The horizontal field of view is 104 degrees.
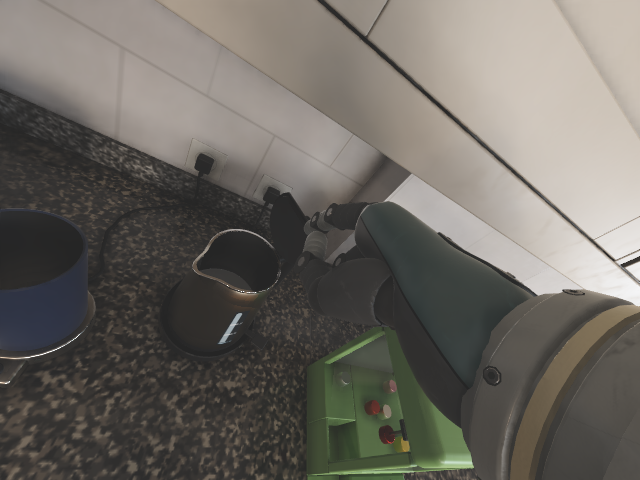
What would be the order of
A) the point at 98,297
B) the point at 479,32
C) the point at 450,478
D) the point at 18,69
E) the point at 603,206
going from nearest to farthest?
1. the point at 479,32
2. the point at 603,206
3. the point at 98,297
4. the point at 18,69
5. the point at 450,478

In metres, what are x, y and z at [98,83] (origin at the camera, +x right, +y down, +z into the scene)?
(-0.433, -0.306, 0.486)

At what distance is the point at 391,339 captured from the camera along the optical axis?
15.14 inches

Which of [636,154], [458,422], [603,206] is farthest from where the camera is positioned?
[603,206]

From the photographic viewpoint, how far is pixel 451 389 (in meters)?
0.066

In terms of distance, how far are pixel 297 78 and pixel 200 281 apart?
306 millimetres

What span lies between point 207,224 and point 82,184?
0.851ft

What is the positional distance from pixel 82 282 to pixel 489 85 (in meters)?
0.459

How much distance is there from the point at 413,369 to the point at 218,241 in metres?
0.395

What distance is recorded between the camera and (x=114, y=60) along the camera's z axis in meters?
0.461

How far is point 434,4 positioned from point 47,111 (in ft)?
2.449

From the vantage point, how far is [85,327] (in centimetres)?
37.8

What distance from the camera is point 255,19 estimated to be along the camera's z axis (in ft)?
0.428

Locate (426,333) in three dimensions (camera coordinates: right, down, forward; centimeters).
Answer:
(3.1, 2.7, 7.3)

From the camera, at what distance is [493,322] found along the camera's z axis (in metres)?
0.065

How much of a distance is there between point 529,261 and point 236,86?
0.898m

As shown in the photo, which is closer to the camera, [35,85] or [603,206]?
[603,206]

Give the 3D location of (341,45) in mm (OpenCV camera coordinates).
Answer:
(12, -109, 139)

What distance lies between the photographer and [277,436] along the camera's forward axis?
451mm

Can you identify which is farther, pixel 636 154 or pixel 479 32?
pixel 636 154

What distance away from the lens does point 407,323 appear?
0.260 feet

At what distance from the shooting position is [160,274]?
51.3 cm

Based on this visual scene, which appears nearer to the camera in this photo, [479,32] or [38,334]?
[479,32]
